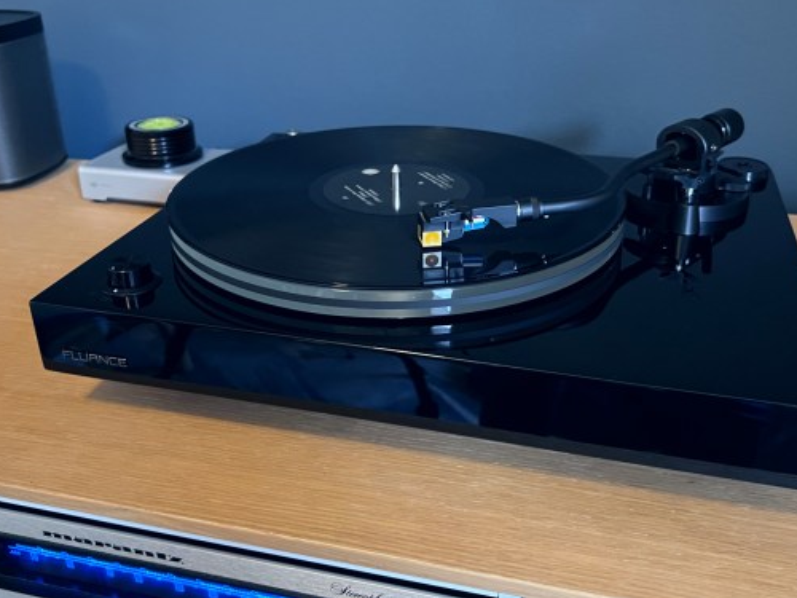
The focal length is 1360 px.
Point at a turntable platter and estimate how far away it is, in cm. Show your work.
Location: (370, 222)
Edges: (169, 222), (619, 219)
Apparent span = sqrt((619 - 169)^2 + (222 - 219)^2) = 450 px
True span: about 28.0 cm
Depth = focal length * true span / apparent span = 1360 * 28.0 / 450 = 84.6 cm
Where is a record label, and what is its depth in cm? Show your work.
Location: (392, 187)
Edges: (321, 188), (471, 185)
Apparent span = sqrt((471 - 321)^2 + (188 - 185)^2) = 150 px
True span: about 9.9 cm
Depth = focal length * true span / apparent span = 1360 * 9.9 / 150 = 89.8 cm
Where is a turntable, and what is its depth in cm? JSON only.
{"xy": [483, 295], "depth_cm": 78.2}
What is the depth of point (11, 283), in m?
0.998
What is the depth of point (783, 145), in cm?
112.0
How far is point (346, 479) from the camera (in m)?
0.781
